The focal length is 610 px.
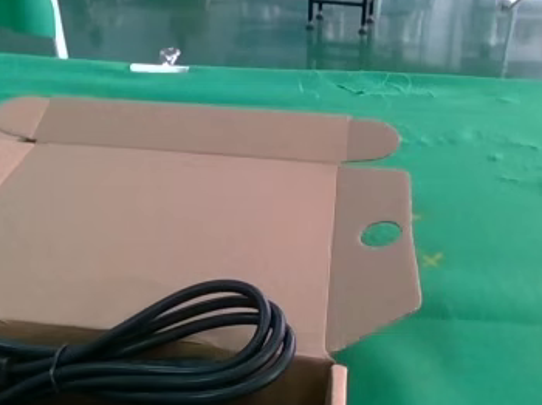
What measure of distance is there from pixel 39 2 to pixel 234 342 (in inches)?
79.22

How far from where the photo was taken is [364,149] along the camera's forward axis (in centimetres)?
43.3

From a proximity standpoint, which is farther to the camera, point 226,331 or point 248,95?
point 248,95

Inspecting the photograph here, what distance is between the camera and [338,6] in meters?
3.402

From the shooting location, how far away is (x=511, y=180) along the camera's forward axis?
1.697 feet

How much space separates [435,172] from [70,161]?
0.304 metres

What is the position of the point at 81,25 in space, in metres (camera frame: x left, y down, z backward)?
(1.020, -0.954, -3.259)

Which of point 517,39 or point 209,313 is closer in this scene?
point 209,313

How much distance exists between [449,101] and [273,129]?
0.941 feet

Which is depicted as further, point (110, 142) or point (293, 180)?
point (110, 142)

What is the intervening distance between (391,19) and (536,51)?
780 millimetres

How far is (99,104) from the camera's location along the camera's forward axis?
484 millimetres

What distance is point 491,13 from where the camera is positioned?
3250 mm

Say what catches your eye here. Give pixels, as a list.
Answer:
- cords (89,367)

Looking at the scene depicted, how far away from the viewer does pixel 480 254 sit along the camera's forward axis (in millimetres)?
432

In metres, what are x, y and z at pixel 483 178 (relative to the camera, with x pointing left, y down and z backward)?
(-0.183, -0.021, -0.519)

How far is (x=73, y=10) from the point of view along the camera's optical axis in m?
3.518

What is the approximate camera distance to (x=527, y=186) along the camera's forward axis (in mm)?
507
